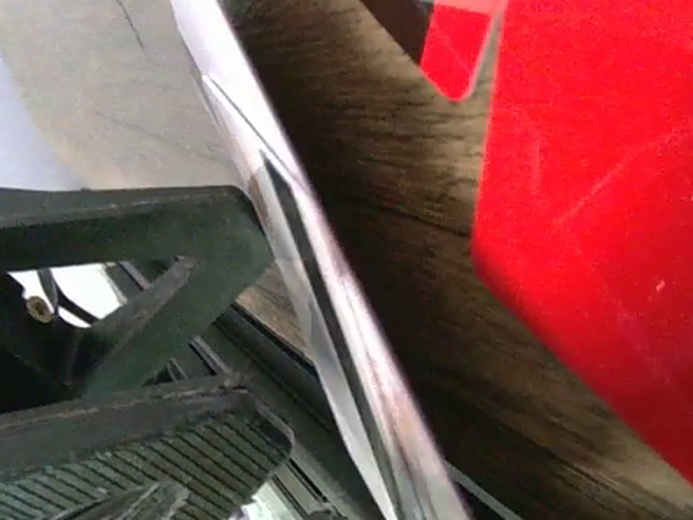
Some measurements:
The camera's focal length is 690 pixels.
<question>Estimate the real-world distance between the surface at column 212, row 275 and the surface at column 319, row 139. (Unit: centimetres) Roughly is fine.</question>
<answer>5cm.</answer>
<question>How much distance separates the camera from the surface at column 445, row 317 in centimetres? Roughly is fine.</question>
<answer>8cm.</answer>
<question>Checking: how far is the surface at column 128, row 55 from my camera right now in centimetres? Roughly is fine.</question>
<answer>16cm.</answer>
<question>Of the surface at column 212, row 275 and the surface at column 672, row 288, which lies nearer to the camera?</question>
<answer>The surface at column 672, row 288.</answer>
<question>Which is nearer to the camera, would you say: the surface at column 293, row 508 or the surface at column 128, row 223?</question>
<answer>The surface at column 128, row 223.</answer>
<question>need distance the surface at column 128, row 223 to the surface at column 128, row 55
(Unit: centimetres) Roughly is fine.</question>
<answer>6cm.</answer>
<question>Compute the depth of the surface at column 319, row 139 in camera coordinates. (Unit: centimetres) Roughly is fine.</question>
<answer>9cm.</answer>
